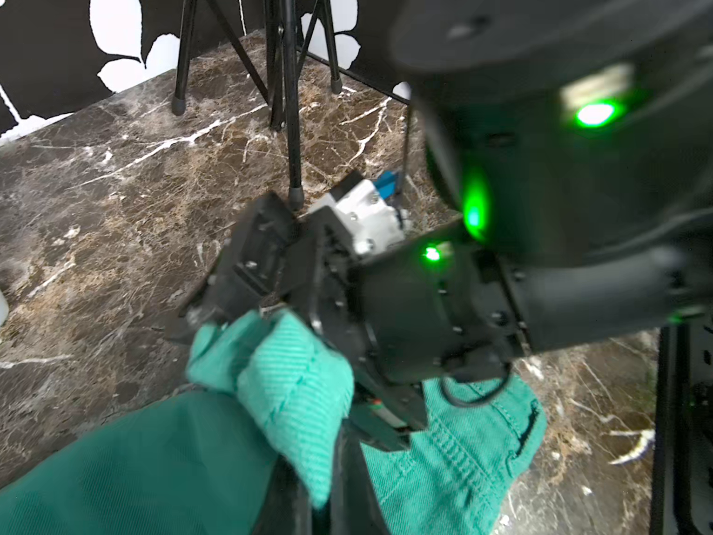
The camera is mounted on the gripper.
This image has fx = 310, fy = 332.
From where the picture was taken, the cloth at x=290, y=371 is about eight centimetres away.
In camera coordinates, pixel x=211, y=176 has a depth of thirty-six centimetres.
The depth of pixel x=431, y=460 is twenty-two centimetres.
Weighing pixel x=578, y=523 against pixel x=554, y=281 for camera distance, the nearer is pixel x=554, y=281.
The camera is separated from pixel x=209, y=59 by fifty centimetres.
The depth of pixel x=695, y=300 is nine centimetres.
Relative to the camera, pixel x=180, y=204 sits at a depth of thirty-three centimetres.
